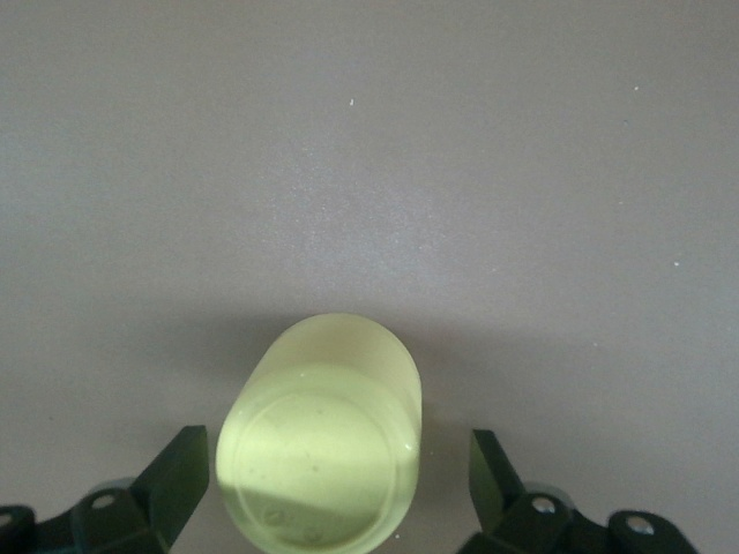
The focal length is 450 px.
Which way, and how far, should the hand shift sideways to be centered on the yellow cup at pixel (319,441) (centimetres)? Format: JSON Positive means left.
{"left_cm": 0.3}
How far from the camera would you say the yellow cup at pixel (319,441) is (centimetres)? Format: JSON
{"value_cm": 11.6}
